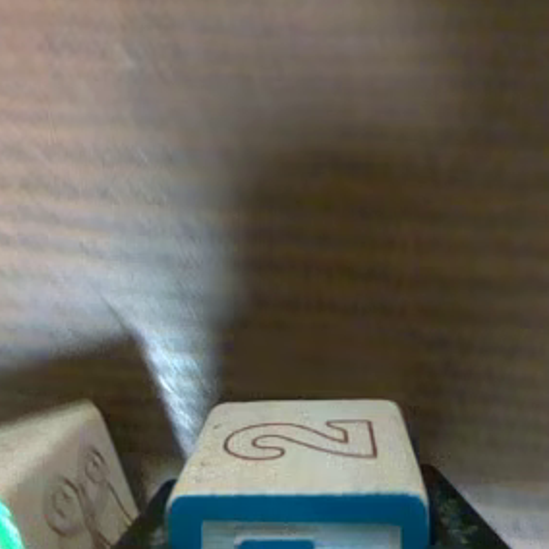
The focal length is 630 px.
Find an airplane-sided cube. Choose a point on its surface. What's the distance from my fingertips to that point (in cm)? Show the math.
Where the fingertips would meet: pixel (288, 533), depth ≈ 9.5 cm
Airplane-sided cube: pixel (298, 509), depth ≈ 7.3 cm
Forward = object depth - fingertip depth = 7.3 - 9.5 = -2.2 cm
Right of the fingertips ≈ 0.1 cm
Down from the fingertips ≈ -1.1 cm
Distance = √(forward² + right² + down²) = √((-2.2)² + 0.1² + (-1.1)²) = 2.5 cm
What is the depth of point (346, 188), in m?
0.09
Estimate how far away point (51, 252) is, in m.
0.10
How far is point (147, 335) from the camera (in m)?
0.10
